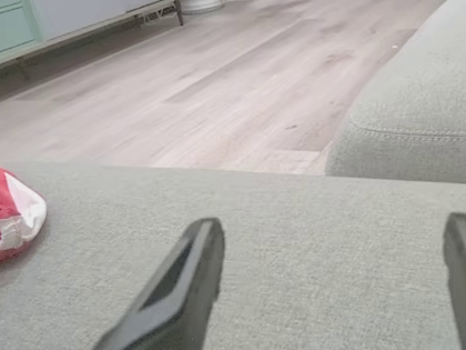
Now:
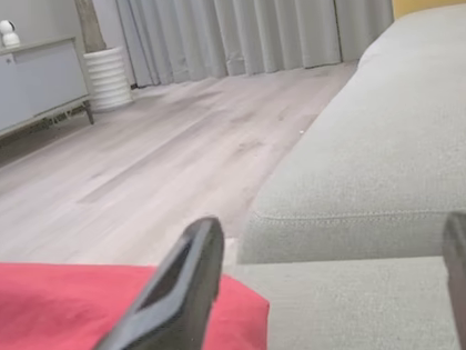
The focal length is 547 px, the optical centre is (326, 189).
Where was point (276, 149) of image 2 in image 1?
[366, 63]
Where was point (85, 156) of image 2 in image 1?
[173, 56]
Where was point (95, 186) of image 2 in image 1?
[182, 87]
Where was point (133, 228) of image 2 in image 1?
[218, 131]
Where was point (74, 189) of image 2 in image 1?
[161, 88]
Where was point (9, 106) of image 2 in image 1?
[102, 0]
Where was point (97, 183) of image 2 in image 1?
[183, 85]
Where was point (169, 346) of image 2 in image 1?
on the gripper
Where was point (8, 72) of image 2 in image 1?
out of view
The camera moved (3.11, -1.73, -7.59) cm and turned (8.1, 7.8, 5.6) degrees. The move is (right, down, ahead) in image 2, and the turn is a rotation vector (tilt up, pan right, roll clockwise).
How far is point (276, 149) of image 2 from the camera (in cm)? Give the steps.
Same point in image 1: (366, 63)
Lens distortion: small
Without the rotation = (366, 63) rotated by (-8.1, -7.8, -5.6) degrees = (283, 143)
Parallax in x = 283 - 276 = 7 px, too small to triangulate
Depth by eye ≈ 211.2 cm
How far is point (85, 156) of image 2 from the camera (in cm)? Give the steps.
Same point in image 1: (173, 56)
Lens distortion: small
Without the rotation = (173, 56) rotated by (-8.1, -7.8, -5.6) degrees = (84, 151)
Parallax in y = 151 - 156 = -5 px, too small to triangulate
Depth by eye ≈ 249.5 cm
